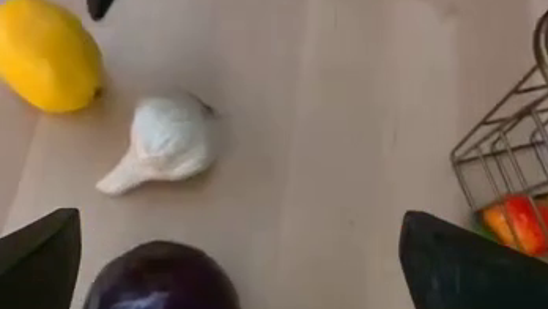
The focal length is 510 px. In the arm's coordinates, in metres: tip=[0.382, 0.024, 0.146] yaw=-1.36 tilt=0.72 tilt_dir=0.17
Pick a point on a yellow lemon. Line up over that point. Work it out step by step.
Yellow lemon: at (43, 52)
Going straight down, the gripper lands at: (217, 285)
Gap right in the image ≈ -0.082 m
Gap up in the image ≈ 0.108 m
Image right, in the arm's axes = (cos(yaw), sin(yaw)) = (cos(-1.36), sin(-1.36)) = (0.209, -0.978)
Image up, in the arm's axes = (-sin(yaw), cos(yaw)) = (0.978, 0.209)
Move = gap right × image right + gap up × image up = -0.082 × (0.209, -0.978) + 0.108 × (0.978, 0.209) = (0.088, 0.103) m
New position = tip + move = (0.382, 0.024) + (0.088, 0.103) = (0.470, 0.127) m
Length of the move = √(0.088² + 0.103²) = 0.135 m
Lined up already (within 0.02 m)? 0.135 ≥ 0.02, so no
